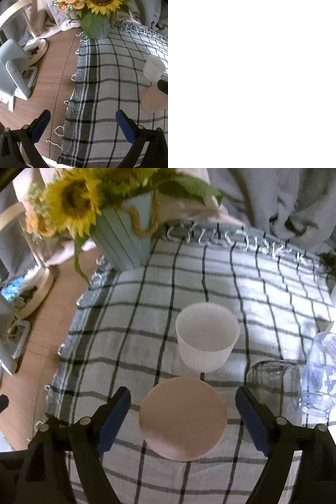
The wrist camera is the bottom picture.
[request] is the spot at (248,380) nearer to camera compared to the grey-and-white checked cloth near (134,348)
(Y/N)
[reply] Y
[request] is the spot at (161,306) nearer to camera compared to the spot at (58,292)
(Y/N)
[reply] Y
[request] is the spot at (257,339) nearer to camera compared to the spot at (268,256)
(Y/N)
[reply] Y
[request] How far do you reckon the grey-and-white checked cloth near (134,348) is from the spot at (248,380)? Answer in centimetres.
[reply] 16.5 centimetres
